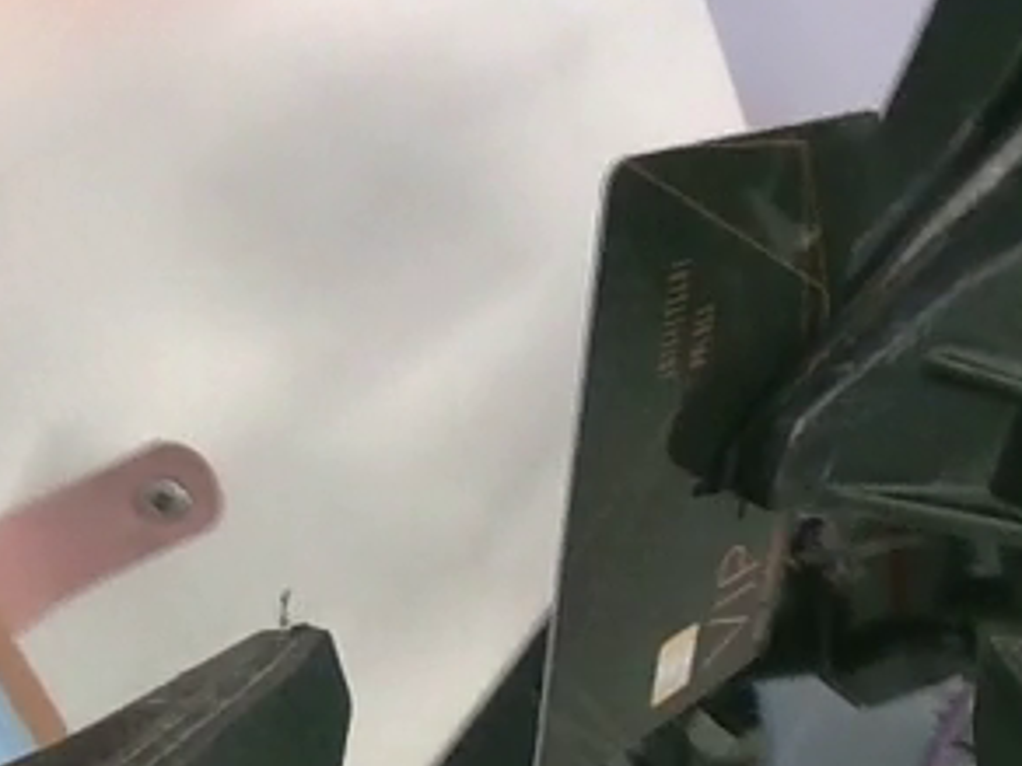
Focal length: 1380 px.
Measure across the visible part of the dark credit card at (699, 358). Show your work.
Actual size ≈ 8.3 cm
Edges: (620, 758), (744, 138)
Size in the image = √((744 − 620)² + (758 − 138)²) = 632 px
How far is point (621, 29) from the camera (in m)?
0.593
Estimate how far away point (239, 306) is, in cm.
35.5
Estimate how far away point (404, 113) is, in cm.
43.6
